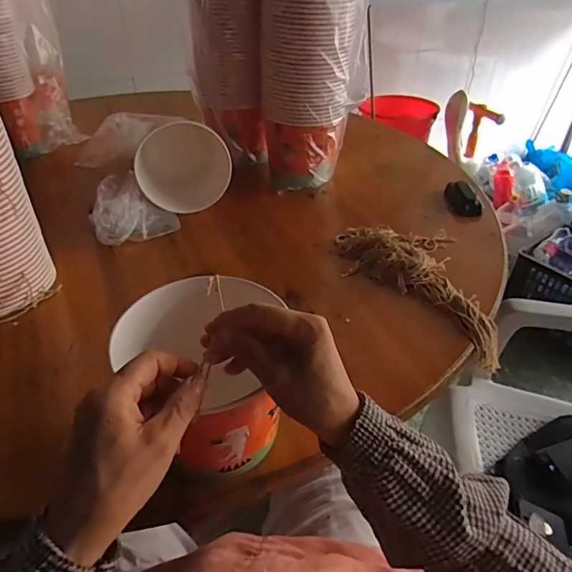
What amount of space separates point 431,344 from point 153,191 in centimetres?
56.1

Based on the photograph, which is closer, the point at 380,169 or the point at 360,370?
the point at 360,370

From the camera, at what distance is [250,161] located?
98.0 cm

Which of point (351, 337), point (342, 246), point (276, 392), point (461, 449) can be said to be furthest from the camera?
point (461, 449)

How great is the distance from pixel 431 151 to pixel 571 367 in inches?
39.50

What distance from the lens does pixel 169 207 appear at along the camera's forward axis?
0.85 m

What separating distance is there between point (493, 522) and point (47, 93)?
113.3cm

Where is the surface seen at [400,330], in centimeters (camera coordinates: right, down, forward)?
(15.2, 5.9, 60.0)

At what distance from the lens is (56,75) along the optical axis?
1011mm

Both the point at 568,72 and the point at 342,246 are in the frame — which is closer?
the point at 342,246

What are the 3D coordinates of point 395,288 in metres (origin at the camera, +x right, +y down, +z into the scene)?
(0.161, 0.004, 0.665)

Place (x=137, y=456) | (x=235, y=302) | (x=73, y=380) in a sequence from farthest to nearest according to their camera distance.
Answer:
1. (x=73, y=380)
2. (x=235, y=302)
3. (x=137, y=456)

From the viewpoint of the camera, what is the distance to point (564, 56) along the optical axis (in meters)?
2.28

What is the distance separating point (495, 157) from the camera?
2243 mm

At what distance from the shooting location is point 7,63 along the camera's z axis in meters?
0.90

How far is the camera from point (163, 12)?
142.6 centimetres

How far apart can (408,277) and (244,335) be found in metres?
0.42

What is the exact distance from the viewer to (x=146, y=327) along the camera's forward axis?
40.3 cm

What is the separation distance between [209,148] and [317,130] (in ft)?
0.77

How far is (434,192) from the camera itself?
3.037 ft

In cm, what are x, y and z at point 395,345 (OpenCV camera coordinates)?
(14.1, 7.7, 58.0)

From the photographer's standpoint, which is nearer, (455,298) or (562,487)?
(455,298)

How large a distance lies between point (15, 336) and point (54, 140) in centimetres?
66.4
